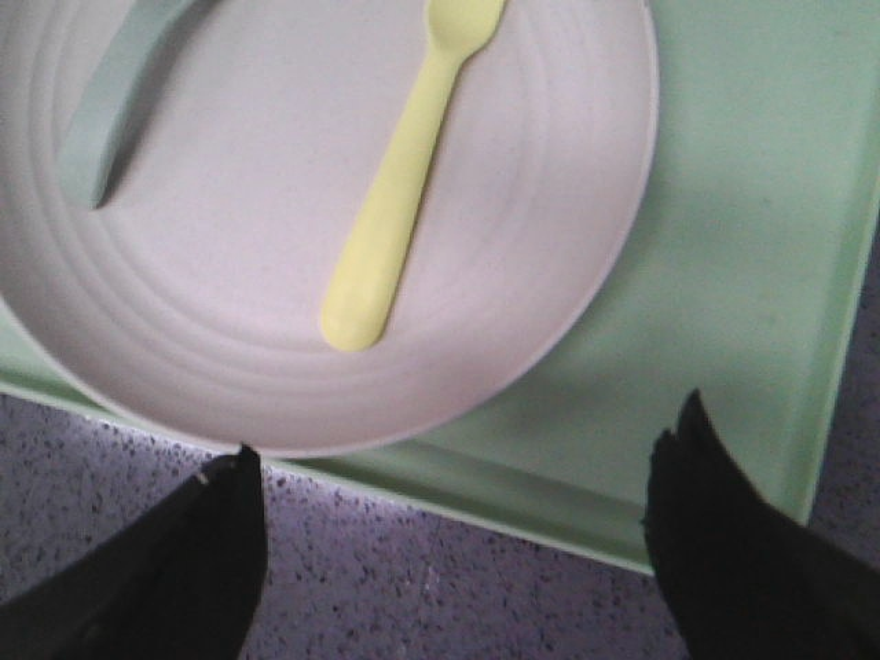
the small bright yellow plastic fork located at column 462, row 26 distance from fingertips ... 18.1 cm.
the plate located at column 172, row 299 distance from fingertips ... 15.6 cm.
the green tray located at column 729, row 299 distance from fingertips ... 16.0 cm.
